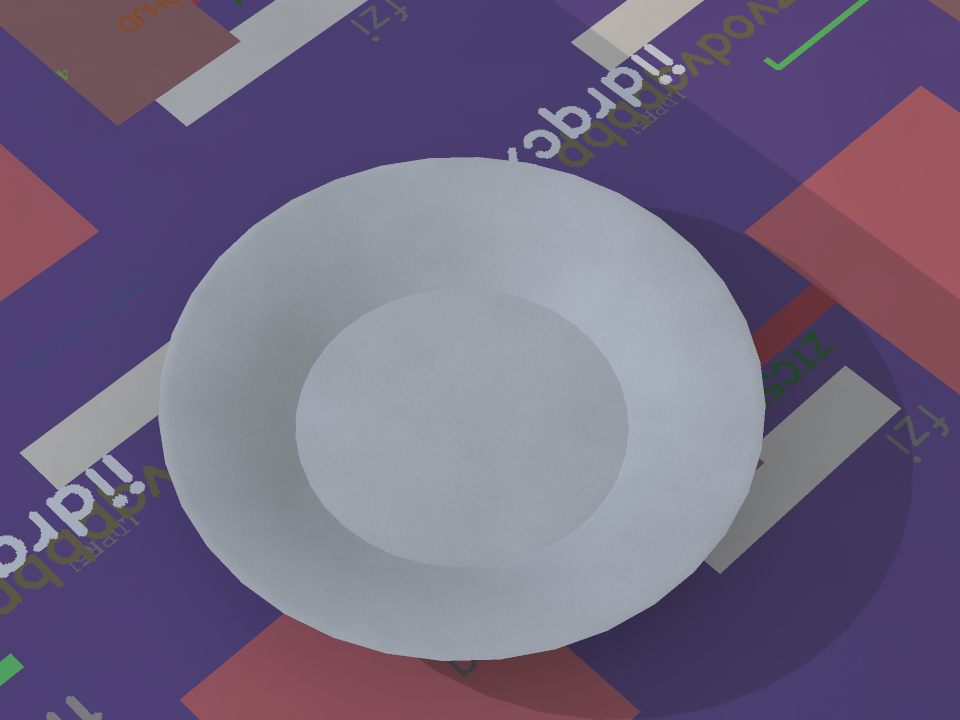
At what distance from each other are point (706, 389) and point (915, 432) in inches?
2.29

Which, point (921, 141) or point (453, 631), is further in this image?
point (921, 141)

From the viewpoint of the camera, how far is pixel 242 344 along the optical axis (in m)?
0.61

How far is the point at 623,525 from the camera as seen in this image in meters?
0.59

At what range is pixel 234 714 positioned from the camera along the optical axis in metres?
0.56

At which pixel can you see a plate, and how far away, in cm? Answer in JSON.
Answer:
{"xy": [461, 409], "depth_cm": 61.2}

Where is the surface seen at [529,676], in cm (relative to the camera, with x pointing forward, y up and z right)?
(57.1, -7.8, 1.2)

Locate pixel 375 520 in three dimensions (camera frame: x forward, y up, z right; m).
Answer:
(0.592, -0.041, -0.027)

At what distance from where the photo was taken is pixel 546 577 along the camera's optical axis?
57.7 cm

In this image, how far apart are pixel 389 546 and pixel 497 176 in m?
0.11

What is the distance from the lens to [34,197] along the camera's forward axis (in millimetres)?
656

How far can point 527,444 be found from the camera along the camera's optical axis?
1.986 feet

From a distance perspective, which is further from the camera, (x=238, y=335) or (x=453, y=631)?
(x=238, y=335)

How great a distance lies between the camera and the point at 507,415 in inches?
24.04

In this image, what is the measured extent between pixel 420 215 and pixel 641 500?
106 millimetres

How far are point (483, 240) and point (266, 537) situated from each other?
0.11m

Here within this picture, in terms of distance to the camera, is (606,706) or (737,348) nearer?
(606,706)

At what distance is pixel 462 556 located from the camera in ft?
1.92
